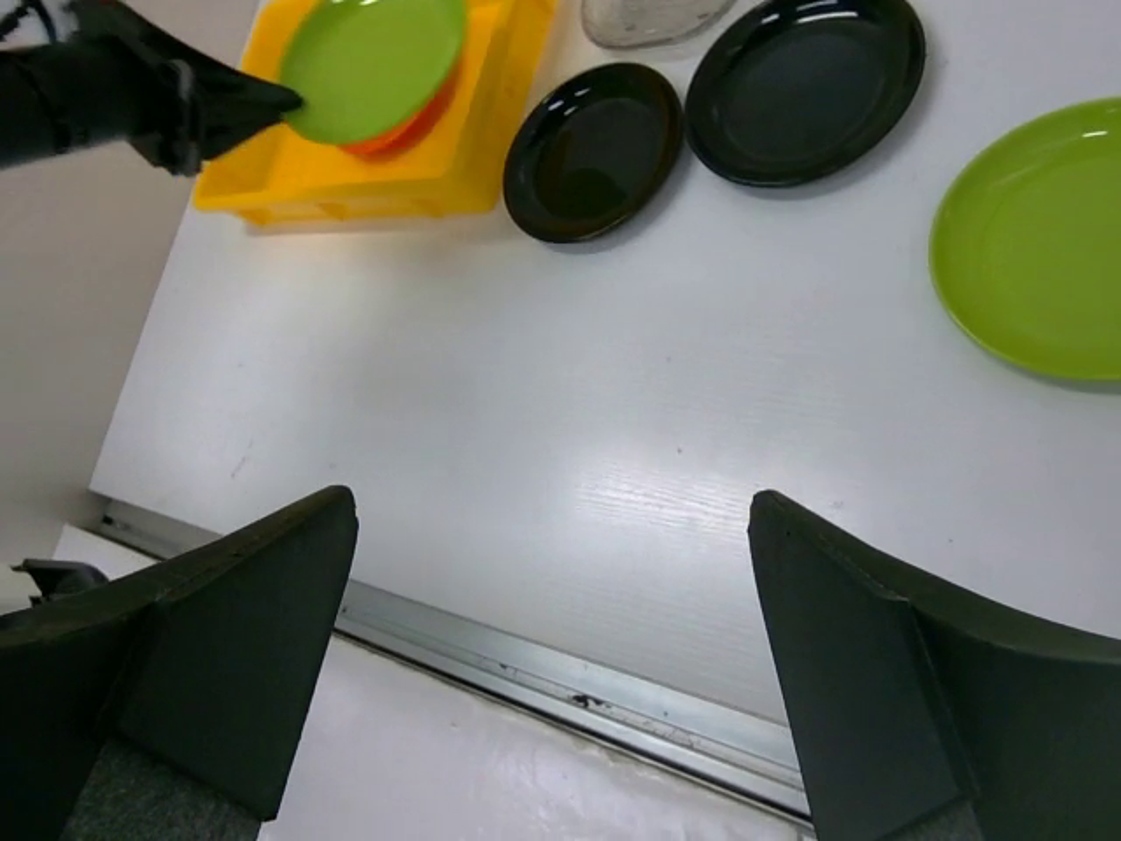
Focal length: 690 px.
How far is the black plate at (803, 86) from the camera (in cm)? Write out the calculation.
Actual size ≈ 14.7 cm
Edge pixels: (689, 93), (915, 93)
Size in pixels = 915 - 689 = 226 px
Distance = focal length · actual size / size in pixels = 690 · 14.7 / 226 = 44.9 cm
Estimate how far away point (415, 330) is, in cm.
57.1
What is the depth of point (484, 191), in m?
0.545
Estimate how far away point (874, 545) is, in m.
0.359
